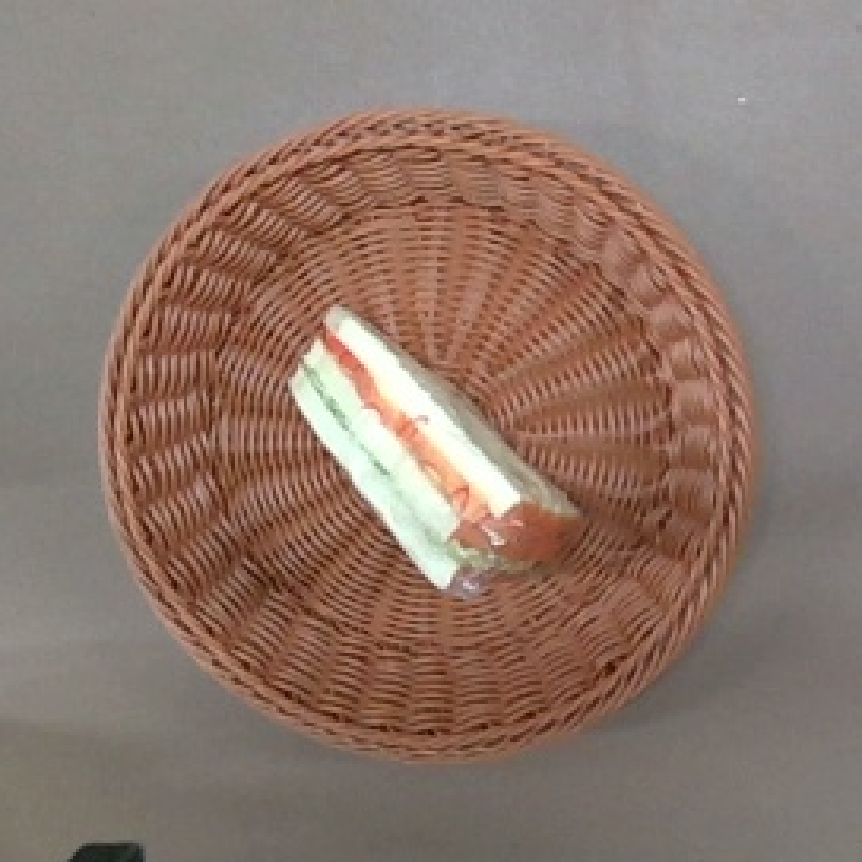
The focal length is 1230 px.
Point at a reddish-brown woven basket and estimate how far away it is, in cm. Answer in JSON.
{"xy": [486, 242], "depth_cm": 57.0}
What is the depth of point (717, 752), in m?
0.631
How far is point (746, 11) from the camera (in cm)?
56.4
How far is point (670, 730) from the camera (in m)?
0.628
